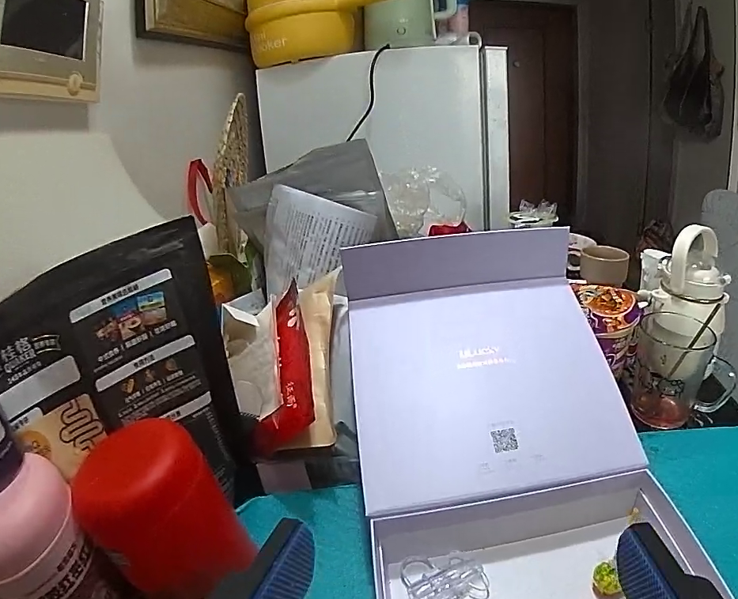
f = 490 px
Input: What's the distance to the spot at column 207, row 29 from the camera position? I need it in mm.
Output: ~774 mm
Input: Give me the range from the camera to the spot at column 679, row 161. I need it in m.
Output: ~2.032 m
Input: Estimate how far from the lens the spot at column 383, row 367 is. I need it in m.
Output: ~0.413 m
